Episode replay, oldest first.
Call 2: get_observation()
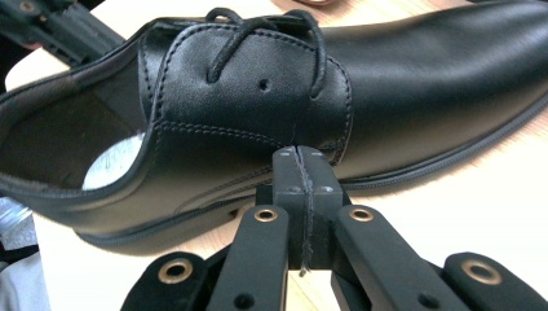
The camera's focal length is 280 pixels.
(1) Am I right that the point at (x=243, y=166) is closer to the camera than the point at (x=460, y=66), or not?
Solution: yes
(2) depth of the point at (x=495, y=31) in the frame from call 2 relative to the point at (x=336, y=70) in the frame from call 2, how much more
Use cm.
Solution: approx. 2.3 cm
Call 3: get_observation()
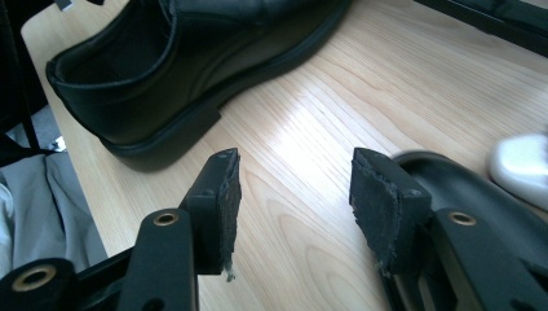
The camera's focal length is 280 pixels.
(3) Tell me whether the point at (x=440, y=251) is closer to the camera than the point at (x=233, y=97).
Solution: yes
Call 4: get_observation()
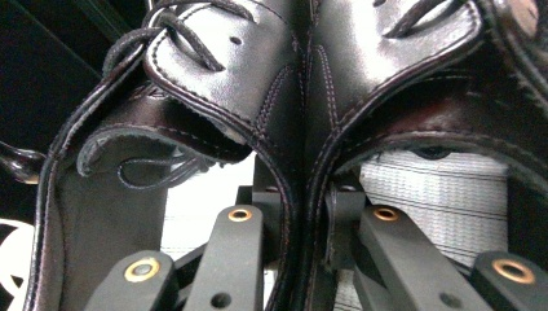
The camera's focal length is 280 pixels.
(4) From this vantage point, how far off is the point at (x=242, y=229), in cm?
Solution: approx. 6.6 cm
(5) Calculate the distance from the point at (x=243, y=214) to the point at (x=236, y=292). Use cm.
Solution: approx. 2.6 cm
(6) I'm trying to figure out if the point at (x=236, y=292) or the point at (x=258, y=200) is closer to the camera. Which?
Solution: the point at (x=236, y=292)
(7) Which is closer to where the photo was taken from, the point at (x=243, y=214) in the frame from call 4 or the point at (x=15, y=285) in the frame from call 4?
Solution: the point at (x=243, y=214) in the frame from call 4
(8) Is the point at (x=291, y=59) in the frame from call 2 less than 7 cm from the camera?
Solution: no
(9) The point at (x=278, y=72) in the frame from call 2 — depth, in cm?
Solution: approx. 9.5 cm
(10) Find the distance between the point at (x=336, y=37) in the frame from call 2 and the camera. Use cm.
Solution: approx. 11.4 cm
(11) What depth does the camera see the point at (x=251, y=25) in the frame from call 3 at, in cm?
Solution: approx. 20.8 cm
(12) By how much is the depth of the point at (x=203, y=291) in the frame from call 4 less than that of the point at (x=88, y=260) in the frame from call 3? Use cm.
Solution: 18.3 cm
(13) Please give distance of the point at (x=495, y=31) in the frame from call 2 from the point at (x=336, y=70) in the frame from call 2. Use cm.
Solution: approx. 8.2 cm
